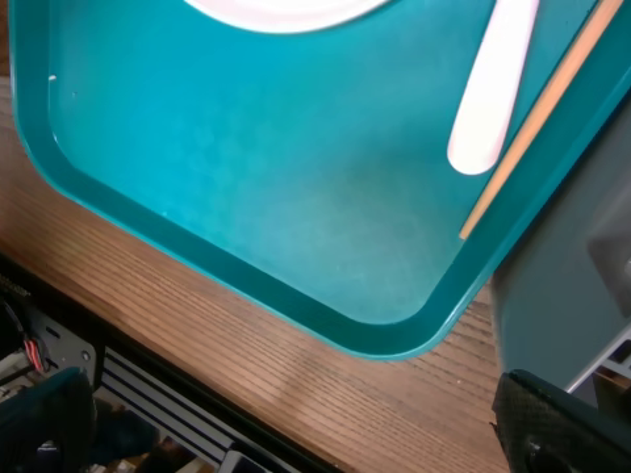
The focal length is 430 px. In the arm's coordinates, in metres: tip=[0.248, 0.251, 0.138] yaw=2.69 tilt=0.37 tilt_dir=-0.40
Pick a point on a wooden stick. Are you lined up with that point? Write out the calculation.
Wooden stick: at (568, 70)
Where the gripper would land: (398, 189)
Error right in the image ~ 0.061 m
Error up in the image ~ 0.060 m
Image right, in the arm's axes = (cos(yaw), sin(yaw)) = (cos(2.69), sin(2.69)) = (-0.900, 0.436)
Image up, in the arm's axes = (-sin(yaw), cos(yaw)) = (-0.436, -0.900)
Move = error right * image right + error up * image up = 0.061 * (-0.900, 0.436) + 0.060 * (-0.436, -0.900) = (-0.081, -0.027) m
Target = tip + move = (0.248, 0.251) + (-0.081, -0.027) = (0.167, 0.224) m
Length of the move = sqrt((-0.081)**2 + (-0.027)**2) = 0.085 m
Lined up (within 0.02 m)? 0.085 >= 0.02, so no
